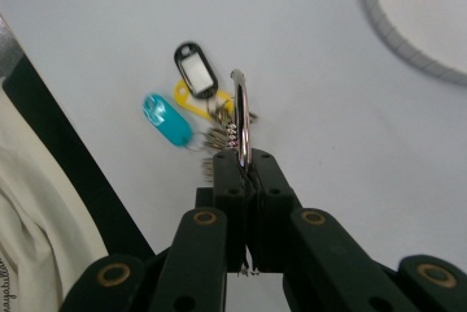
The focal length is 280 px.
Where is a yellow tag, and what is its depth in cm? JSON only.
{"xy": [184, 95], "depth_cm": 21.1}
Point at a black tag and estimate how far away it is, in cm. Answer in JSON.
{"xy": [196, 63], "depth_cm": 20.7}
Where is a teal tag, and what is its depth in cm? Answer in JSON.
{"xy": [166, 120], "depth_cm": 21.0}
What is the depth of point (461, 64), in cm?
16.0
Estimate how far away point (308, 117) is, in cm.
19.3
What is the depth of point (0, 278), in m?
0.286
